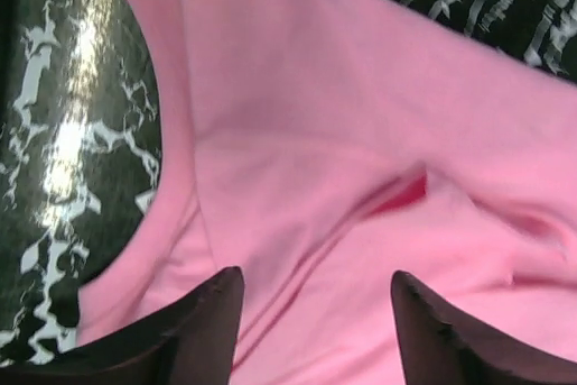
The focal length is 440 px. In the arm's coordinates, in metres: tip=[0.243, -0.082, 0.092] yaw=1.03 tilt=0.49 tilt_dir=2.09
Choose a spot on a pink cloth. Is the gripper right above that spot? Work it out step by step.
Pink cloth: at (351, 143)
Spot straight below the gripper: (278, 197)
Error right in the picture ≈ 0.036 m
Error up in the picture ≈ 0.026 m
Picture right, in the arm's axes = (cos(yaw), sin(yaw)) = (cos(1.03), sin(1.03)) = (0.515, 0.857)
Picture up, in the arm's axes = (-sin(yaw), cos(yaw)) = (-0.857, 0.515)
Move = error right · picture right + error up · picture up = 0.036 · (0.515, 0.857) + 0.026 · (-0.857, 0.515) = (-0.004, 0.044) m
Goal = tip + move = (0.243, -0.082) + (-0.004, 0.044) = (0.239, -0.038) m
Distance to move = √((-0.004)² + 0.044²) = 0.044 m
Lined up (within 0.02 m)? 0.044 ≥ 0.02, so no
